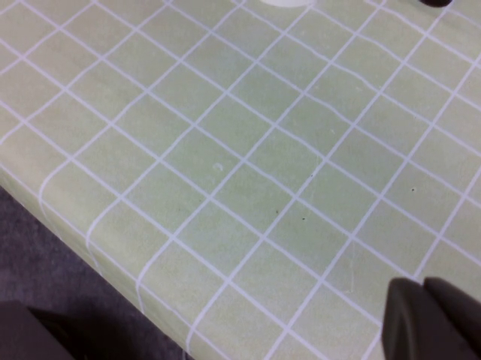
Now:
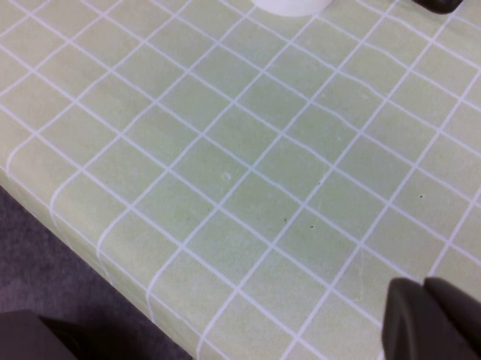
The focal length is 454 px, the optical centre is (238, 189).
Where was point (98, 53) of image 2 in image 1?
[89, 41]
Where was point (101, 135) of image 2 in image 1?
[91, 124]
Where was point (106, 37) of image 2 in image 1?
[97, 24]
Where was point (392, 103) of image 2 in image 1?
[385, 96]
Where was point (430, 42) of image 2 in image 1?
[424, 35]
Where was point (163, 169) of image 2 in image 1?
[154, 160]
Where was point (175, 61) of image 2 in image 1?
[167, 50]
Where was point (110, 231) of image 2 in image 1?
[100, 221]
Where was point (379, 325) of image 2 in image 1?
[370, 318]
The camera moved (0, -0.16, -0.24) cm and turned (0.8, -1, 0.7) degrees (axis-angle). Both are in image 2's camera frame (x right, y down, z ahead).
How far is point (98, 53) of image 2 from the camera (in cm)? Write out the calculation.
Same point in image 1: (89, 41)
Lens distortion: small
Without the rotation = (89, 41) rotated by (-0.8, 1, -0.7) degrees = (97, 51)
Parallax in y = 51 − 53 = -2 px, too small to triangulate
Depth by eye ≈ 38.4 cm
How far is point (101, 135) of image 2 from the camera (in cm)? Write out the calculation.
Same point in image 1: (91, 124)
Lens distortion: small
Without the rotation = (91, 124) rotated by (-0.8, 1, -0.7) degrees = (99, 133)
Parallax in x = 99 − 101 = -2 px, too small to triangulate
Depth by eye ≈ 35.0 cm
